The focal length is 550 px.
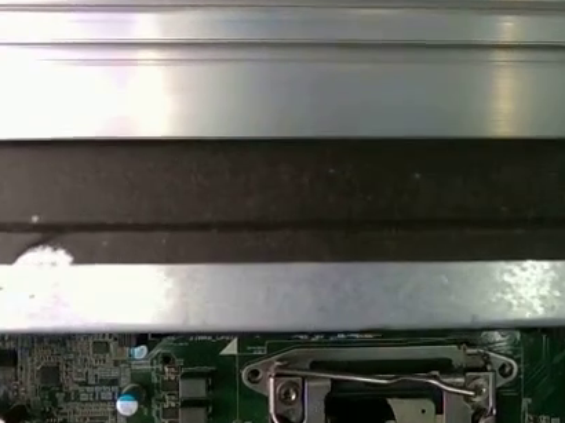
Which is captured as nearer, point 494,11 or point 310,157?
point 310,157

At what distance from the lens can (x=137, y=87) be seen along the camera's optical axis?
0.230 m

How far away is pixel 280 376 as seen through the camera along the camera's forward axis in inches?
7.90

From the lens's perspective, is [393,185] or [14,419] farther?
[14,419]

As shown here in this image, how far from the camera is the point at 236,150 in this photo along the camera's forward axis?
0.169ft

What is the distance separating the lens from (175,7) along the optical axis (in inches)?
8.90

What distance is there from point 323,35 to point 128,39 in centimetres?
8.1

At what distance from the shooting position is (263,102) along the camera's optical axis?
0.755 ft

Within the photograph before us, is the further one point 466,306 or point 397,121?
point 397,121

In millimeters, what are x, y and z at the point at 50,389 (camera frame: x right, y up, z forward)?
(-85, -65, 206)

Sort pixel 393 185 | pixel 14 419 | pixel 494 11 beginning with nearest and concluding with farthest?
pixel 393 185 < pixel 14 419 < pixel 494 11

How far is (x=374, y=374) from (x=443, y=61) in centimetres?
13.0

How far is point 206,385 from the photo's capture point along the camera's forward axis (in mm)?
201

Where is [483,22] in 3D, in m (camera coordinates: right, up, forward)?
(0.085, 0.080, 0.222)

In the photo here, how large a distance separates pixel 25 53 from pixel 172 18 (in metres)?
0.063

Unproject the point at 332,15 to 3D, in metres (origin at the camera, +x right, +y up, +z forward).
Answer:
(0.021, 0.082, 0.224)

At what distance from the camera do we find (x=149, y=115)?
0.232m

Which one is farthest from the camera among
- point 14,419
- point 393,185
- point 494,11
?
point 494,11

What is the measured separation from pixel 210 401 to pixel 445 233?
0.172m

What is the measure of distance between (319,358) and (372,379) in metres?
0.021

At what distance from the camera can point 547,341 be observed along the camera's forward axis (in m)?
0.203

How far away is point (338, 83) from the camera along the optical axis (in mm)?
228

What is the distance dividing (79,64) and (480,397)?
0.676ft
